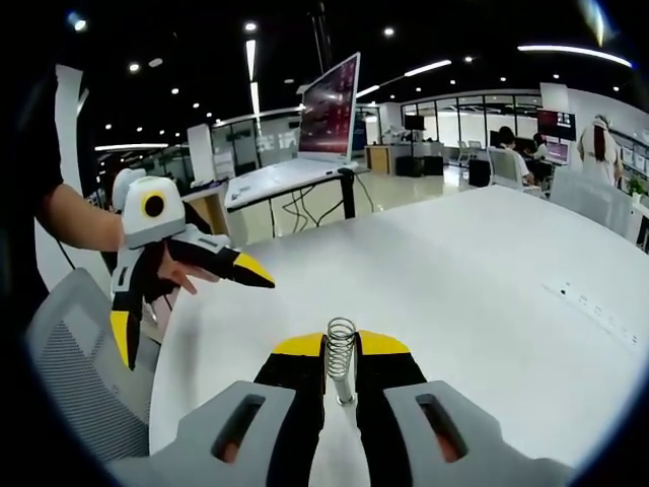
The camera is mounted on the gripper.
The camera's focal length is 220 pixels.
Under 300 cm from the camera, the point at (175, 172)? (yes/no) No.
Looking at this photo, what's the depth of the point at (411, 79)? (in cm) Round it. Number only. 409
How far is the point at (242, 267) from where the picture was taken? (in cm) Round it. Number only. 20
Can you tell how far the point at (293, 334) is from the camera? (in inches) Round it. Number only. 9
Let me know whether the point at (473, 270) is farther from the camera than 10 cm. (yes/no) Yes.
